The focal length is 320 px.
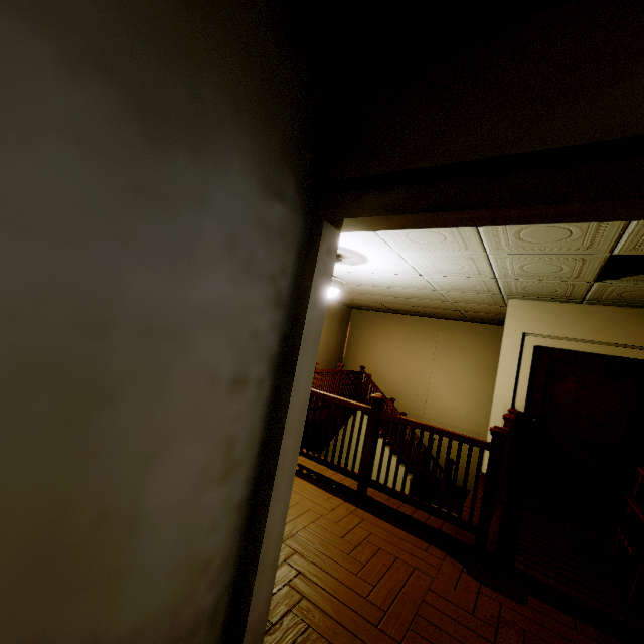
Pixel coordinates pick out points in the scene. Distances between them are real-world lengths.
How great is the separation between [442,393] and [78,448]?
30.0ft

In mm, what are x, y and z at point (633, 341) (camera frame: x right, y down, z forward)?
(4213, 265, 4355)

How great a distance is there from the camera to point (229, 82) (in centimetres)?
107

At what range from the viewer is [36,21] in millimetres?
680

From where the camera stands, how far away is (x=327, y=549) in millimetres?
2467

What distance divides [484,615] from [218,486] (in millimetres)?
2125

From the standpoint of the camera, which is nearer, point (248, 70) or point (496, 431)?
point (248, 70)

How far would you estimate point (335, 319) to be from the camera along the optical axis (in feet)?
33.2

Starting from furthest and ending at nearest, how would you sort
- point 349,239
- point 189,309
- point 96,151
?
1. point 349,239
2. point 189,309
3. point 96,151

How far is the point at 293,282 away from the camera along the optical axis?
1.46 meters

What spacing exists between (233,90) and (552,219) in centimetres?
116

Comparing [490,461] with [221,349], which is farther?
[490,461]

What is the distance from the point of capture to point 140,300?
0.92m

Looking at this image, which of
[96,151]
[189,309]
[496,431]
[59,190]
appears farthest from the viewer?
[496,431]

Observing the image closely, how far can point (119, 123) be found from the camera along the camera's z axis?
0.83 meters

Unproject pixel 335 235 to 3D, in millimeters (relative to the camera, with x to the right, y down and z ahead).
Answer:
(66, -419, 1568)

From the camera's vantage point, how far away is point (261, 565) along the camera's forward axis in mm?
1410

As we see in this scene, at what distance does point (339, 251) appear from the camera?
4.37m

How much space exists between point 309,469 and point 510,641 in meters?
2.36

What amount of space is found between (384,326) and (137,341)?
9547 mm

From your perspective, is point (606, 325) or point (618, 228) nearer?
point (618, 228)

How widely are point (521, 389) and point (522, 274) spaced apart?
206cm

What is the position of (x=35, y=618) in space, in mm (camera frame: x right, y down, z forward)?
(-721, 746, 811)
